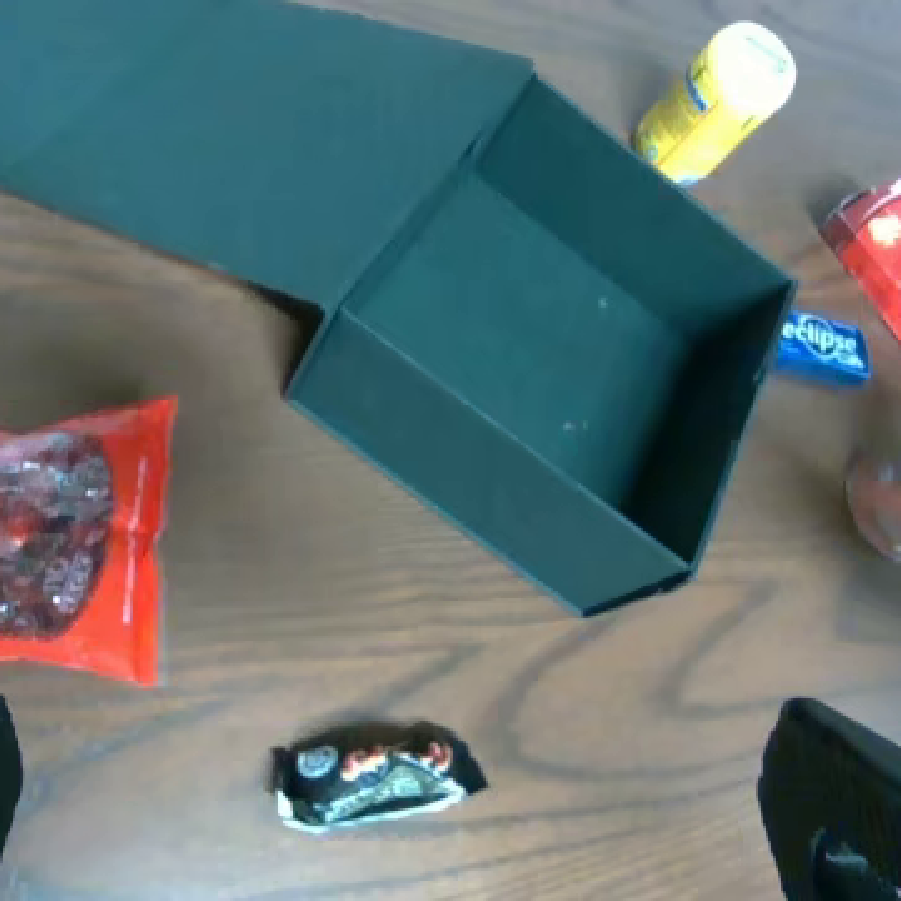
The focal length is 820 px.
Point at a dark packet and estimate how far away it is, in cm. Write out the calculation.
Position in the image: (374, 772)
Endpoints: (277, 789), (469, 755)
Apparent size = sqrt((469 - 277)^2 + (789 - 755)^2) = 195 px
Real size: about 7.9 cm
Distance from the camera = focal length * real size / apparent size = 820 * 7.9 / 195 = 33.2 cm
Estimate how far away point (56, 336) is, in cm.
35.2
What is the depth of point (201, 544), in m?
0.343
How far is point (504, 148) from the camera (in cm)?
45.1
